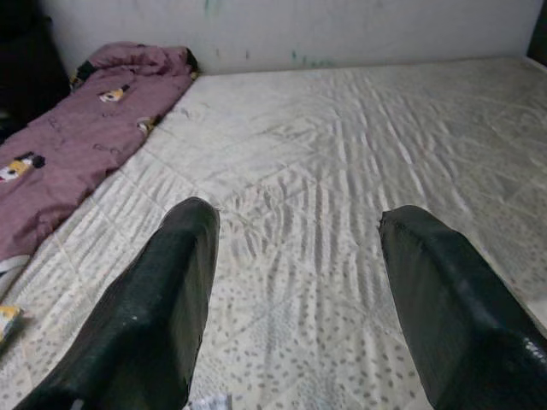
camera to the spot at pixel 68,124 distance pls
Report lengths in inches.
42.3
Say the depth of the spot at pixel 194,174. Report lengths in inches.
32.6
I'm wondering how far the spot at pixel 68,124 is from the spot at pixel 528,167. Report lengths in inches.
48.5
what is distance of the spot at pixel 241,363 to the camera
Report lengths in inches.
17.8
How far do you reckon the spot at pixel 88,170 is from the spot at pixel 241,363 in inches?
24.8
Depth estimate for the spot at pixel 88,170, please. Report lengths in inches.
33.1
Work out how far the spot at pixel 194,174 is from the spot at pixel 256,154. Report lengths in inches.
6.4
